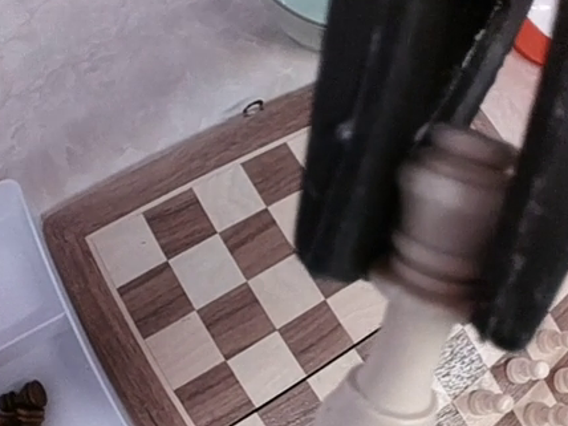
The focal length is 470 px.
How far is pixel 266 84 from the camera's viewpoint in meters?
0.315

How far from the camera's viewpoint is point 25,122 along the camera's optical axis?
0.912ft

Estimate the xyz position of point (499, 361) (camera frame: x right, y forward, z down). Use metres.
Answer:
(0.126, 0.247, 0.087)

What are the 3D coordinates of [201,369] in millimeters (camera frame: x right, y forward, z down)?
(-42, 222, 77)

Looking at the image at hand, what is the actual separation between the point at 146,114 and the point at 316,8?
14.0cm

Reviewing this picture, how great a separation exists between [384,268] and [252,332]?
19.3 cm

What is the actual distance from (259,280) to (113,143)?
13.0 centimetres

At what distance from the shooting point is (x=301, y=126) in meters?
0.279

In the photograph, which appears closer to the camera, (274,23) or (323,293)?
(323,293)

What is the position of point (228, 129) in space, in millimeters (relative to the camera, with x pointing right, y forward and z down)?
(-32, 270, -49)

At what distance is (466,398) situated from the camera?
0.236 m

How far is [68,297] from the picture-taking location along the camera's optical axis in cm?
22.1

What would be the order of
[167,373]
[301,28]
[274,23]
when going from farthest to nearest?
[274,23]
[301,28]
[167,373]

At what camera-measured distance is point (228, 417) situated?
216mm

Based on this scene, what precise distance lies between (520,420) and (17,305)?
0.996 feet

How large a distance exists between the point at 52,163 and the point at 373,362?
274mm

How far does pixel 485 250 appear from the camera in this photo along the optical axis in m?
0.043

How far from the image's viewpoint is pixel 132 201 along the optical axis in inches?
9.71

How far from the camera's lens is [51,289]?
0.245 meters

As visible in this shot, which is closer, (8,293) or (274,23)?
(8,293)

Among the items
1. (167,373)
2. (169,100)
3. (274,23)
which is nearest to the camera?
(167,373)

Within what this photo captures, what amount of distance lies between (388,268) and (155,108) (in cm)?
27.5

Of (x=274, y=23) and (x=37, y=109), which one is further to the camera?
(x=274, y=23)
